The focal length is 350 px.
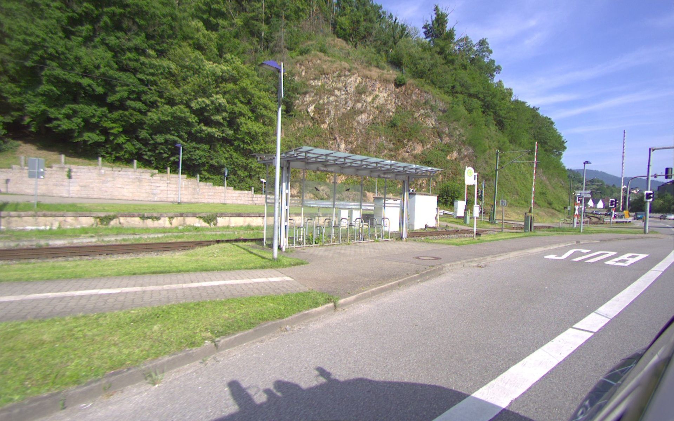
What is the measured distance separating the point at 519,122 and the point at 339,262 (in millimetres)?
81157

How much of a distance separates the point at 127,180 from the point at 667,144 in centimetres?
4542

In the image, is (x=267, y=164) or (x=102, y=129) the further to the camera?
(x=102, y=129)

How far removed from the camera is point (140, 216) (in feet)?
61.8

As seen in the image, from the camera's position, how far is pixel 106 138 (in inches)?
1505

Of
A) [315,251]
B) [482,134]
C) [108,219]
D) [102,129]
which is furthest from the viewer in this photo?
[482,134]

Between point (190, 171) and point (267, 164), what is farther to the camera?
point (190, 171)

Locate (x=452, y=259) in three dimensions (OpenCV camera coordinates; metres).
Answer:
(3.25, 1.37, 9.42)

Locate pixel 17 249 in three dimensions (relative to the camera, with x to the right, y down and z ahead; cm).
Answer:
(-1181, 154, 1307)

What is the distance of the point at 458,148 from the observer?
198 ft

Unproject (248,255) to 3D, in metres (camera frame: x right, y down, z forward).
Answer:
(-2.26, 1.26, 9.36)

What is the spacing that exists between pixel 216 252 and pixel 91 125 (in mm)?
34529

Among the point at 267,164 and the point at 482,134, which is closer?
the point at 267,164

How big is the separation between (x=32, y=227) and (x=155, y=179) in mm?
20874

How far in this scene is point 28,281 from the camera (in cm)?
592

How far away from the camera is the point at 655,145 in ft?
81.1

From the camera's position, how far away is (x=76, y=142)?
40607 mm

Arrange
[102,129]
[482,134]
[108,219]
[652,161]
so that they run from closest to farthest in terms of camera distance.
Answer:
[108,219] → [652,161] → [102,129] → [482,134]

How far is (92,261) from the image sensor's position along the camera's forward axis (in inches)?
372

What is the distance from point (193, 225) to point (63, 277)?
567 inches

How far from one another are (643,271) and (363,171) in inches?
324

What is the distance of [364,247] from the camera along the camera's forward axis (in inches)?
472

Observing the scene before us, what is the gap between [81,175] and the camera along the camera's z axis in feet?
110
